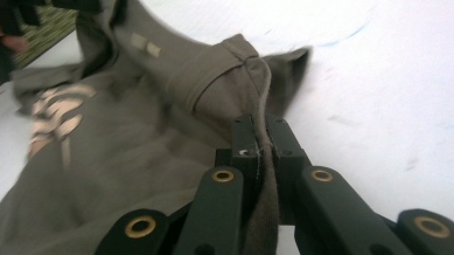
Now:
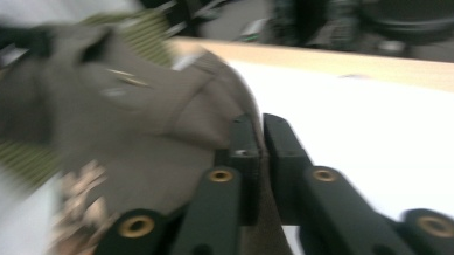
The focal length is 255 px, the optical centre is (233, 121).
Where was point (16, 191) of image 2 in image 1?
out of view
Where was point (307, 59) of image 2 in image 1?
out of view
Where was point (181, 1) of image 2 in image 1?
out of view
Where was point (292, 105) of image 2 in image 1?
out of view
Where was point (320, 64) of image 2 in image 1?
out of view
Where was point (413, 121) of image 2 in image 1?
out of view
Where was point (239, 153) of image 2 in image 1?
on the gripper
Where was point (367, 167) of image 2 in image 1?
[419, 9]
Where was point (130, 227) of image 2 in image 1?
on the gripper
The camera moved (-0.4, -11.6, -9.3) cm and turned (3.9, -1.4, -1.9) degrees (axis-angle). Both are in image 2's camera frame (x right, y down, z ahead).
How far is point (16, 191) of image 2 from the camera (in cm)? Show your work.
In image 1: out of view, so can't triangulate
Estimated depth ≈ 43.4 cm
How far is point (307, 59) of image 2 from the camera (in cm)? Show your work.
In image 1: out of view, so can't triangulate
Estimated depth ≈ 46.5 cm
